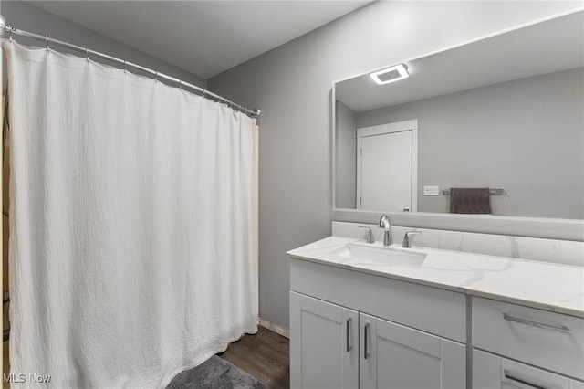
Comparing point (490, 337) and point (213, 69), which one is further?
point (213, 69)

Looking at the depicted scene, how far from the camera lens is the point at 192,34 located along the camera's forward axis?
179 centimetres

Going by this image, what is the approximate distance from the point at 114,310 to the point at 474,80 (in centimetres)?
223

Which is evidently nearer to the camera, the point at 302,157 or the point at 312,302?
the point at 312,302

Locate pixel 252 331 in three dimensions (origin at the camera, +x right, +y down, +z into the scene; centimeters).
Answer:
(-33, 113, 194)

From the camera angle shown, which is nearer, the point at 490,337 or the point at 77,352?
the point at 490,337

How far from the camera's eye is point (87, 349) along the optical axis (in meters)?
1.17

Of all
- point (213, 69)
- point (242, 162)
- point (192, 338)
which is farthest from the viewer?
point (213, 69)

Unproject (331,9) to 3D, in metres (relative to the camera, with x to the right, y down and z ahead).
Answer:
(0.26, -1.22, 1.55)

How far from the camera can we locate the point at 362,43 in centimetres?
154

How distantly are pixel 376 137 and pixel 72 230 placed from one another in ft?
5.70

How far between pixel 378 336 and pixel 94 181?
1.53m

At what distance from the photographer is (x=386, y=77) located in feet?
4.79

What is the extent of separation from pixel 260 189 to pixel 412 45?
4.87 ft

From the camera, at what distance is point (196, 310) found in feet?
5.27

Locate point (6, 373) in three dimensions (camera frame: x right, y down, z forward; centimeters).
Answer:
(-127, 80, 105)

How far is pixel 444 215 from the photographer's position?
129cm

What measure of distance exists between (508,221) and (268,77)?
1.89m

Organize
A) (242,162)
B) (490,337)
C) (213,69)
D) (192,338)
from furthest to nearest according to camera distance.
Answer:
(213,69)
(242,162)
(192,338)
(490,337)

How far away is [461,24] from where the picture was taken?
125 cm

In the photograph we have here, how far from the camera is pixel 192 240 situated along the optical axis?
1.60 m

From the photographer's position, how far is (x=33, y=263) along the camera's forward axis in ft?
3.44

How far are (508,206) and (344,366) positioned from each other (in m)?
1.08
